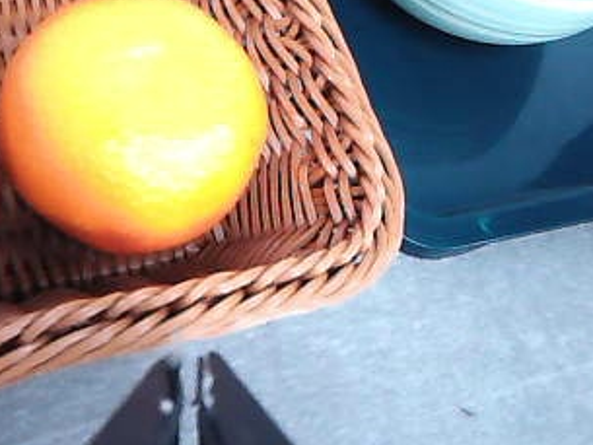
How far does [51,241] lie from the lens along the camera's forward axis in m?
0.27

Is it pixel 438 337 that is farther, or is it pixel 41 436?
pixel 438 337

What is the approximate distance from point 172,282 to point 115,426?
122mm

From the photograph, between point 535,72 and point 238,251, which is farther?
point 535,72

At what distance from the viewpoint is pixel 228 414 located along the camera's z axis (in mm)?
106

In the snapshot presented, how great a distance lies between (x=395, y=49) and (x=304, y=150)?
10.9 cm

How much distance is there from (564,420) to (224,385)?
0.23 metres

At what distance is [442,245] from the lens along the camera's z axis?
31.7cm

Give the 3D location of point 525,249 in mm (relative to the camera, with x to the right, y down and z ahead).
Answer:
(84, 10, 339)

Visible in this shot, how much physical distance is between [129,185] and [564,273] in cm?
18.4

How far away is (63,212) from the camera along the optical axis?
231 mm

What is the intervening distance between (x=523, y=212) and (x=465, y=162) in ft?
0.09

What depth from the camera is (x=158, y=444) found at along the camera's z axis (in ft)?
0.32

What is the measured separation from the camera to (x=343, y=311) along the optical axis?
0.30 meters

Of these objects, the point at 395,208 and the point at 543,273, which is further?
the point at 543,273

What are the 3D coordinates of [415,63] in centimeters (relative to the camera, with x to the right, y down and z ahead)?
(4.7, -6.4, 35.7)

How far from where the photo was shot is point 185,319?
214mm

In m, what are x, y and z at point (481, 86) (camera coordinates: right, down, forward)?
(0.074, -0.055, 0.363)

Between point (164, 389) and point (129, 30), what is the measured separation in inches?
5.65

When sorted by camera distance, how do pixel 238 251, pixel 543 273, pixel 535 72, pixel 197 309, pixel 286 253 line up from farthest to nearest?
pixel 535 72 > pixel 543 273 > pixel 238 251 > pixel 286 253 > pixel 197 309

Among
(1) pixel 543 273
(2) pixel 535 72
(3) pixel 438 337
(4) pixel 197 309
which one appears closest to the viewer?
(4) pixel 197 309

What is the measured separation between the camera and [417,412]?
0.976ft

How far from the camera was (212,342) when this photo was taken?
0.928ft
